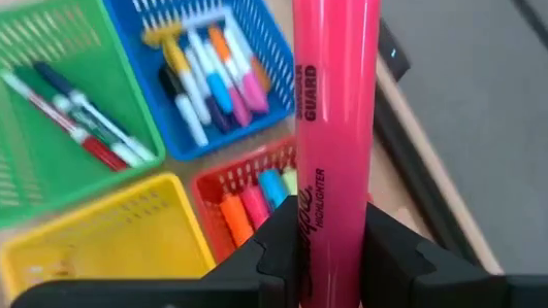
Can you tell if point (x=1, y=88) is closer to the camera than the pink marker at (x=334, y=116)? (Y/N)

N

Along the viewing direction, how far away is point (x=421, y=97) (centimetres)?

about 128.0 cm

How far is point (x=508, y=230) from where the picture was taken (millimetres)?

about 1185 mm

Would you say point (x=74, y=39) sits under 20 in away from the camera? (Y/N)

Y

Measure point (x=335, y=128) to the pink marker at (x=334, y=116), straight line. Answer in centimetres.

about 0.2 cm

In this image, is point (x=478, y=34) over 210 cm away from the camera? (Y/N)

N

